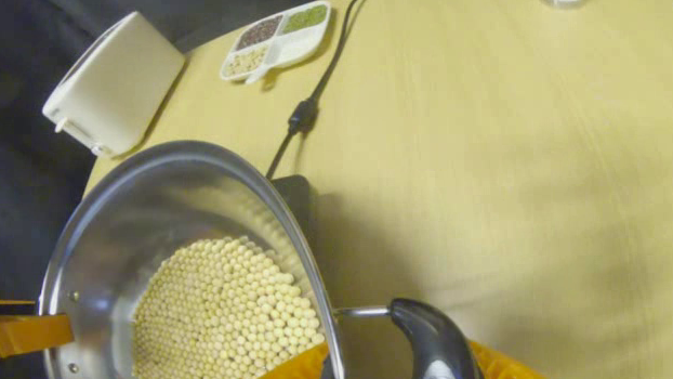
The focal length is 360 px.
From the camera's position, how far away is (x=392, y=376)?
0.189 meters

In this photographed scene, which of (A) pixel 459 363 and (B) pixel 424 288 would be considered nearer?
(A) pixel 459 363

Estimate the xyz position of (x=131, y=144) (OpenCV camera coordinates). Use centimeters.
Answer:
(-30.1, -7.5, 43.9)

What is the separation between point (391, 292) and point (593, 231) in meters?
0.151

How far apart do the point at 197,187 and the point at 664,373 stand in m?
0.329

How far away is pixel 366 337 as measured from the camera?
0.208 meters

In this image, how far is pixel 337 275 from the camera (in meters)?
0.254

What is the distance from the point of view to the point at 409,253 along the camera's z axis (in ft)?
0.786

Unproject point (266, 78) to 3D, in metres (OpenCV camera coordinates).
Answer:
(-0.094, -0.160, 0.421)

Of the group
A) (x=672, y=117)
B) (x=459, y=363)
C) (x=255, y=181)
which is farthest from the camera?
(x=672, y=117)

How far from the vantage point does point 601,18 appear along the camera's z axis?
0.272 meters

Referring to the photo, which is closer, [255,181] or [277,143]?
[255,181]

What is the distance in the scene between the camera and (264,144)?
14.03 inches

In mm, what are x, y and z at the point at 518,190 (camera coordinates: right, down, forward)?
(132, 0, 228)

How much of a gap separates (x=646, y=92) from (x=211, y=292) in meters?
0.408

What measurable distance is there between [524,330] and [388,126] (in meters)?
0.221

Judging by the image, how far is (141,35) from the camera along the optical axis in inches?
16.69

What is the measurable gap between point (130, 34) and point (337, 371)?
54.5cm

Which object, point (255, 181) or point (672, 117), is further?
point (672, 117)

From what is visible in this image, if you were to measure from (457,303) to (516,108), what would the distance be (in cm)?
19.1

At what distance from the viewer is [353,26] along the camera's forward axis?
0.418m

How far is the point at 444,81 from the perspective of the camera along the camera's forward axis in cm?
30.8

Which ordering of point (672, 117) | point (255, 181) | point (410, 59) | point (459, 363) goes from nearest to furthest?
point (459, 363) < point (255, 181) < point (672, 117) < point (410, 59)
